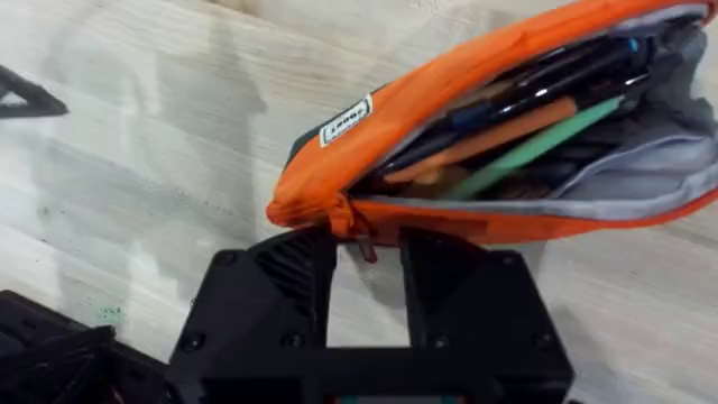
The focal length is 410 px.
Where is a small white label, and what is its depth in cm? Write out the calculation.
Pixel: (357, 112)
Edges: (320, 139), (371, 102)
Apparent size = √((371 − 320)² + (139 − 102)²) = 63 px
Actual size ≈ 3.7 cm
Depth = focal length × actual size / apparent size = 410 × 3.7 / 63 = 24.1 cm
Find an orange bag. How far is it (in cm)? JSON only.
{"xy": [344, 146], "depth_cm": 20.7}
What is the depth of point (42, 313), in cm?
35.9
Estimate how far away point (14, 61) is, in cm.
32.7
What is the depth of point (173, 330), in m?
0.340
